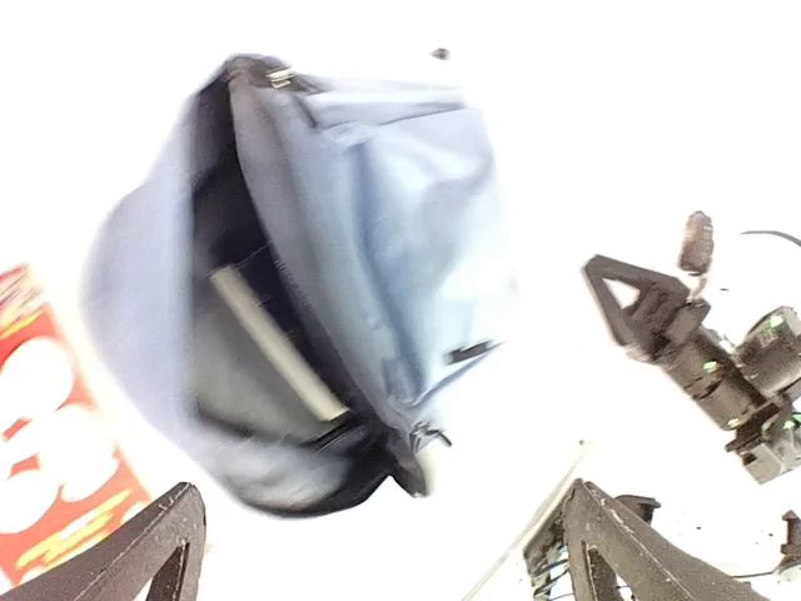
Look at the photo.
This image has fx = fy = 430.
How far past the fingertips, in the pointing direction, is the bag at (x=363, y=213)?
A: 25.4 inches
B: 15.6 inches
C: 41.1 inches
D: 9.6 inches
Answer: D
If the jaws kept going straight ahead, would they pass within 1.5 inches of the bag at (x=363, y=213)?
A: Yes
B: No
Answer: A
